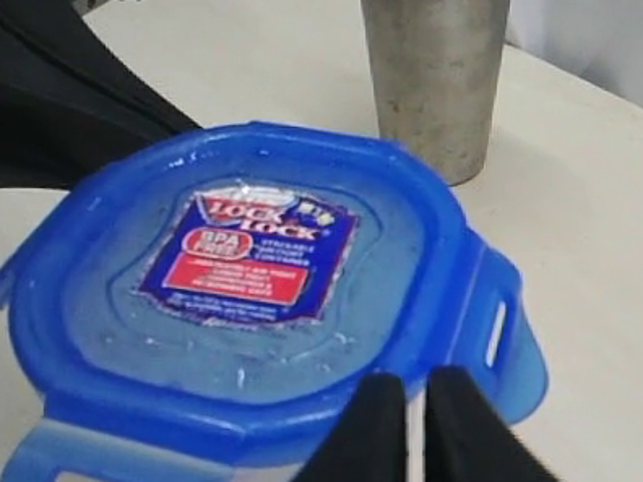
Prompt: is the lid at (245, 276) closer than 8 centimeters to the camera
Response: nope

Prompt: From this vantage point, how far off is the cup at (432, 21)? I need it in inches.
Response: ~15 inches

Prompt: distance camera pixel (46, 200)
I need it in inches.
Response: ~19 inches

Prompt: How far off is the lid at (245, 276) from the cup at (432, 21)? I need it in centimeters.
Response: ~27 centimeters

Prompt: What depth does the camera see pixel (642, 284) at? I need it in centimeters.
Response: ~40 centimeters

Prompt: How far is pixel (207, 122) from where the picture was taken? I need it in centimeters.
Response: ~54 centimeters

